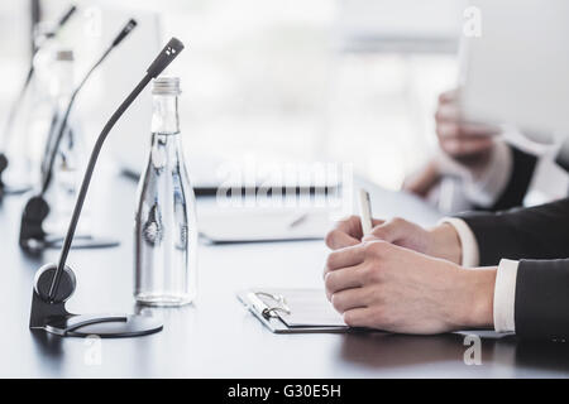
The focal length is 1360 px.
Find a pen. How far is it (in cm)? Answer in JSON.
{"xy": [366, 211], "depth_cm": 156.5}
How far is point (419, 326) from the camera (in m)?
1.363
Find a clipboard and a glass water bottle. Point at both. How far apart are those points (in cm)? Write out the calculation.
Clipboard: at (293, 311), depth ~ 142.6 cm
Glass water bottle: at (165, 211), depth ~ 149.8 cm
Gap across the image ~ 17.6 cm
Depth gap = 149.8 - 142.6 = 7.2 cm
Straight-line distance = sqrt(gap across the image**2 + depth gap**2) = sqrt(17.6**2 + 7.2**2) = 19.0 cm
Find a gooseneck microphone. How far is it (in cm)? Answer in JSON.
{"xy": [63, 275], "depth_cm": 136.8}
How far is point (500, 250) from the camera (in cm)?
160.9
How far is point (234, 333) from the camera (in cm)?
135.6
